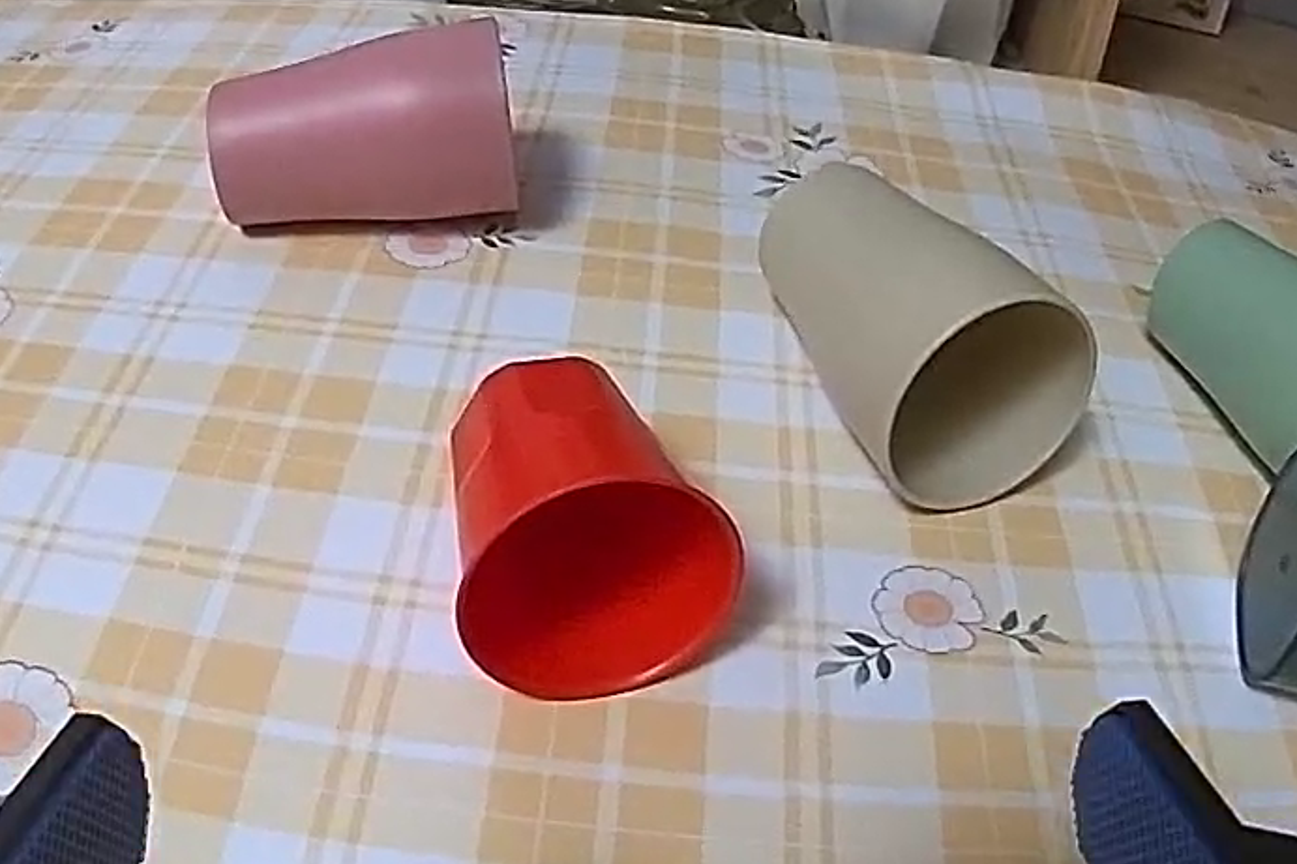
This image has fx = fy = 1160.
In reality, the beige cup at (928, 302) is 6.5 centimeters wide.
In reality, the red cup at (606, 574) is 6.2 centimeters wide.
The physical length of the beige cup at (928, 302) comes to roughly 11.7 centimeters.
